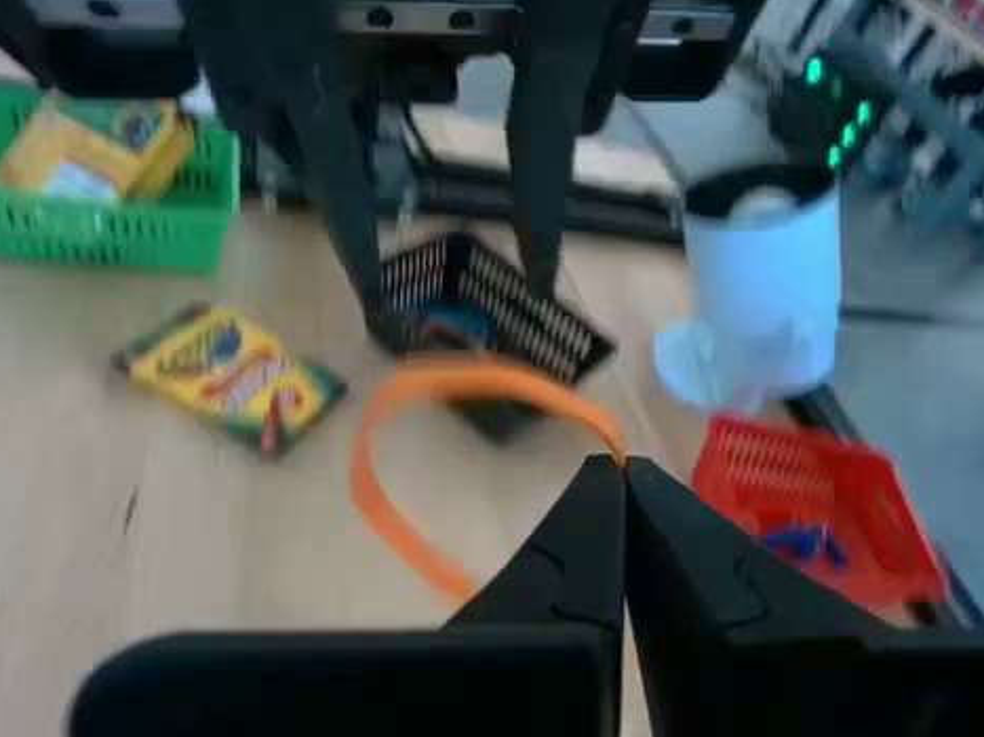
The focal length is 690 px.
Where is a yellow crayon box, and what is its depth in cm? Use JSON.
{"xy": [207, 361], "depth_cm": 40.4}
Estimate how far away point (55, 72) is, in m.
0.16
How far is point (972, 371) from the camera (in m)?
2.64
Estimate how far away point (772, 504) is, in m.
0.49
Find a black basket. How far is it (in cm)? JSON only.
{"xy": [449, 270], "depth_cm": 52.0}
